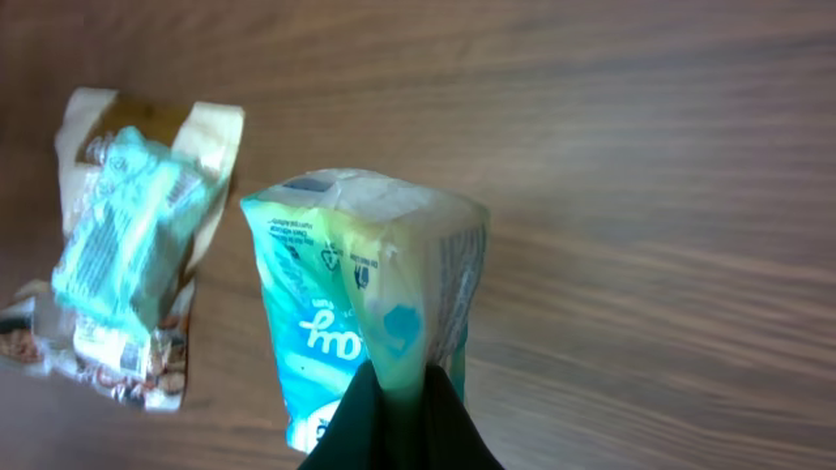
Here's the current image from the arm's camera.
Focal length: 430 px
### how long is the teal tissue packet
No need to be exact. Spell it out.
Twelve centimetres.

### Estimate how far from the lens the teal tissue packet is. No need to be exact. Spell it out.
Twenty-seven centimetres.

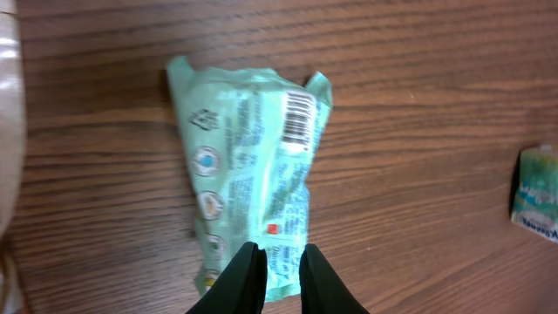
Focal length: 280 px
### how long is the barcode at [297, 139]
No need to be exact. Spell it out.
Three centimetres.

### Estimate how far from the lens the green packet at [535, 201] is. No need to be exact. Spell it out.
Twenty-four centimetres.

